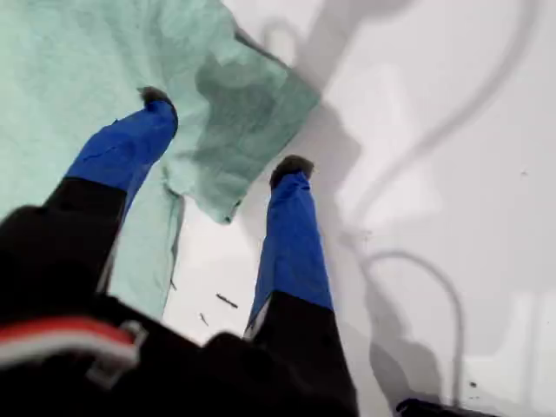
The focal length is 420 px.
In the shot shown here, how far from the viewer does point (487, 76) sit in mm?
158

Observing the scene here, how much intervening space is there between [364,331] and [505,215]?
101mm

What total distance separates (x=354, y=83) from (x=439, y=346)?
0.463 feet

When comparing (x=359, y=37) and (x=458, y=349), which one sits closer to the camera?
(x=359, y=37)

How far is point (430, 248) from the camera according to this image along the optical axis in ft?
0.66

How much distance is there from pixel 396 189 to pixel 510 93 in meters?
0.06

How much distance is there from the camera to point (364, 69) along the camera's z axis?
0.17 metres

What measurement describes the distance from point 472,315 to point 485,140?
0.09 m

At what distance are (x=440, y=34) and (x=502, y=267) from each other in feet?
0.34

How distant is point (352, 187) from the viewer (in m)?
0.20

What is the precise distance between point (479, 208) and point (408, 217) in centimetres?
3.0

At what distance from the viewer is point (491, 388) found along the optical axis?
8.64 inches

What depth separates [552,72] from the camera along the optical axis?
14.9cm

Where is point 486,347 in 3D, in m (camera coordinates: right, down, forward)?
(0.103, 0.068, 0.211)

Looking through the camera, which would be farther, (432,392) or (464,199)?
(432,392)

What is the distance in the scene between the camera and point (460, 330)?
8.42 inches

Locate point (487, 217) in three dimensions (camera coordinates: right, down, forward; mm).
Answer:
(90, 4, 181)

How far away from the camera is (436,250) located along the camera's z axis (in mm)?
200

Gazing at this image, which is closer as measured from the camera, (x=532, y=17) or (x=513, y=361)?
(x=532, y=17)

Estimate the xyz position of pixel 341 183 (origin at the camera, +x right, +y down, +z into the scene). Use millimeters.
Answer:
(32, -12, 204)

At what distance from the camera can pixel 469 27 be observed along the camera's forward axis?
15.4cm
